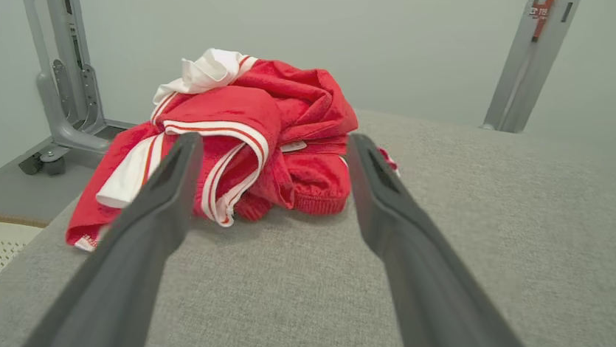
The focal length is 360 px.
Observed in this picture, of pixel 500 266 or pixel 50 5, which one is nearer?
pixel 500 266

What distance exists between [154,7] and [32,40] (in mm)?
292

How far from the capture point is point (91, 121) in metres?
0.95

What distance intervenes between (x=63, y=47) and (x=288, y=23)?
0.60 m

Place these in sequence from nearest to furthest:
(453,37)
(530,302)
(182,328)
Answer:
(182,328) → (530,302) → (453,37)

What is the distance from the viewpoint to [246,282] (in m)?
0.26

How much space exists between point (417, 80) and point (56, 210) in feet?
2.82

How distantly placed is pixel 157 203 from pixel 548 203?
15.00 inches

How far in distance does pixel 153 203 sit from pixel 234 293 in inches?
7.55

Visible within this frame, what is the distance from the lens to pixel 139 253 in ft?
0.22

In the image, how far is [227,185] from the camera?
0.27 m

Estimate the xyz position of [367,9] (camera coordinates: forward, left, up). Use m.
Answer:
(0.699, -0.120, 0.326)

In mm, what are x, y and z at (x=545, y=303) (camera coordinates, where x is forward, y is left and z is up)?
(272, -159, -87)

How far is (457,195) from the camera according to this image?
35.6cm

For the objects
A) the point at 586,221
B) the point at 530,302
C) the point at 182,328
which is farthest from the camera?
the point at 586,221

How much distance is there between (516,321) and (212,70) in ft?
1.02

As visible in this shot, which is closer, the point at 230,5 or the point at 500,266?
the point at 500,266

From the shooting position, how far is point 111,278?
62 millimetres

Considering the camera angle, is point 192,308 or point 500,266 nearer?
point 192,308

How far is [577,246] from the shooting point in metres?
0.32

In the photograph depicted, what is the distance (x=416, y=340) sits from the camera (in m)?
0.07

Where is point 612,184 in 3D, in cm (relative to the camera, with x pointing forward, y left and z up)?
(40.1, -31.1, -1.0)

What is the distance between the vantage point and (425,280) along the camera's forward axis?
0.231ft
